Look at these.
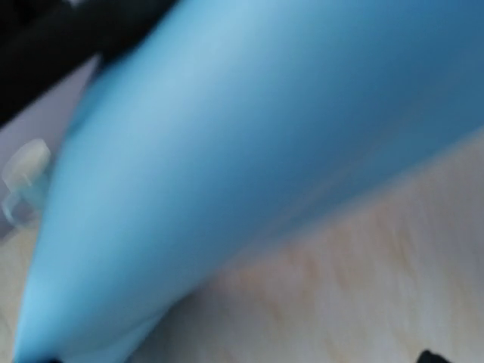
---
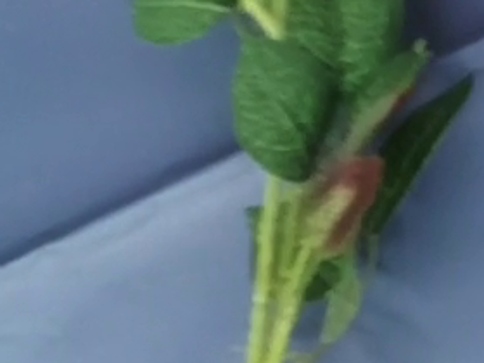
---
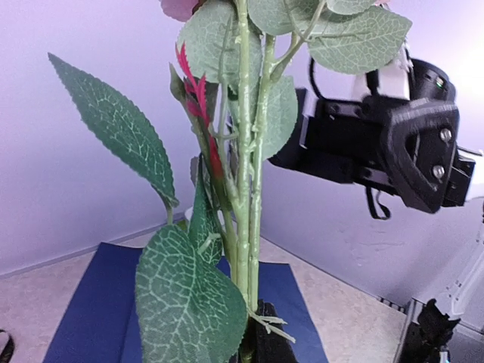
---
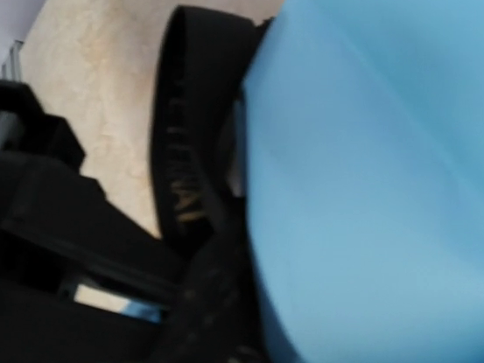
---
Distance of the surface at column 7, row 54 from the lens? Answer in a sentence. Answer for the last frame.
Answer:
It's roughly 0.599 m from the lens.
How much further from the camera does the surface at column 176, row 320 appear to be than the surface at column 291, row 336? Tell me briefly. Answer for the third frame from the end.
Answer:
Looks like 0.038 m.
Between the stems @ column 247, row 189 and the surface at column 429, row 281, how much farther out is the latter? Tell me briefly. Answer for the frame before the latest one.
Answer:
By about 0.506 m.
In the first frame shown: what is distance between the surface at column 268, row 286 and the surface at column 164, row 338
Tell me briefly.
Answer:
About 0.125 m, straight-line.
